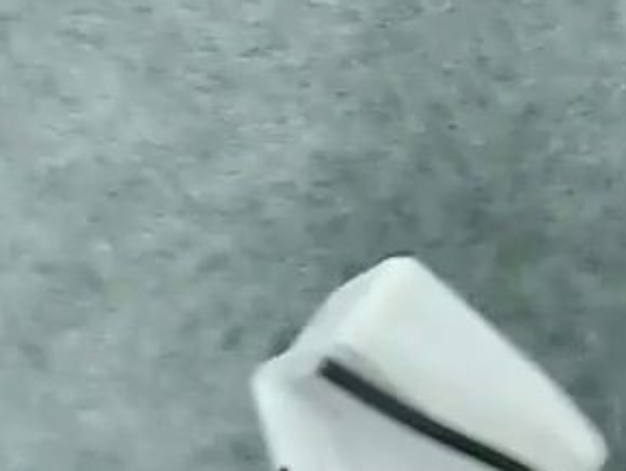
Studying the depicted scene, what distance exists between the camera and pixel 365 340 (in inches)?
6.59

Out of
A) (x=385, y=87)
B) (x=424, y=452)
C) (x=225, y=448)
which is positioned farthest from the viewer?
(x=385, y=87)

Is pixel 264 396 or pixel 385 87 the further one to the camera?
pixel 385 87

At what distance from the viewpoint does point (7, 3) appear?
23.4 centimetres

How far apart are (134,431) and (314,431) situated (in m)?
0.05

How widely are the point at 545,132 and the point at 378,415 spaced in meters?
0.09

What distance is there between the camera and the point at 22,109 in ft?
0.74

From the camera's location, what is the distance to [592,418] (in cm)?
20.0

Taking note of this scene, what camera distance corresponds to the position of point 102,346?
0.690ft

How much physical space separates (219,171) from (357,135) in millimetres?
32

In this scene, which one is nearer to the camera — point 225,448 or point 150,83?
point 225,448

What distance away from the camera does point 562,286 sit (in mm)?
208

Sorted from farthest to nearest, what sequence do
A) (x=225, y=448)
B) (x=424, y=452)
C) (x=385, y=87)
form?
(x=385, y=87), (x=225, y=448), (x=424, y=452)

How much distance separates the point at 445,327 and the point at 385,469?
0.090 ft

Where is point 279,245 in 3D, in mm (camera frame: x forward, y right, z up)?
(214, -7, -2)

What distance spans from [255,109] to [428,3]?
0.154 ft

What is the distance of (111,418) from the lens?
0.21m

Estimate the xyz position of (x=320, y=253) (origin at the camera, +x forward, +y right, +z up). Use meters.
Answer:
(0.213, 0.002, -0.004)

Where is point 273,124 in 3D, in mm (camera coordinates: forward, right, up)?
(222, -9, 25)

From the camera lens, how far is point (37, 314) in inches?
8.38

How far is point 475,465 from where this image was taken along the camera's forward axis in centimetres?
16.8

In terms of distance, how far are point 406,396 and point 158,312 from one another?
2.66 inches

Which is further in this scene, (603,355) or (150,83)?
(150,83)
